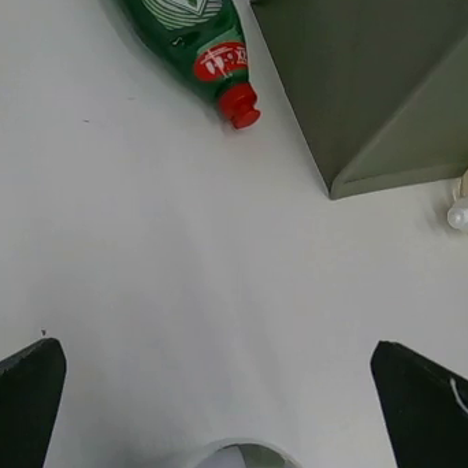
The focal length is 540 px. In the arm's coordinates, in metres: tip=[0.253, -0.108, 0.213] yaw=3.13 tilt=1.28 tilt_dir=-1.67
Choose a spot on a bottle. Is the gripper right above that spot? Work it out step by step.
Bottle: pixel (179, 8)
Going straight down, the gripper lands at: (132, 443)
Gap right in the picture ≈ 0.003 m
Gap up in the picture ≈ 0.317 m
Picture right, in the arm's axes = (cos(yaw), sin(yaw)) = (cos(3.13), sin(3.13)) = (-1.000, 0.012)
Picture up, in the arm's axes = (-sin(yaw), cos(yaw)) = (-0.012, -1.000)
Move = gap right × picture right + gap up × picture up = 0.003 × (-1.000, 0.012) + 0.317 × (-0.012, -1.000) = (-0.007, -0.317) m
Target = tip + move = (0.253, -0.108) + (-0.007, -0.317) = (0.246, -0.425) m
Length of the move = √((-0.007)² + (-0.317)²) = 0.317 m
Lined up (within 0.02 m)? 0.317 ≥ 0.02, so no
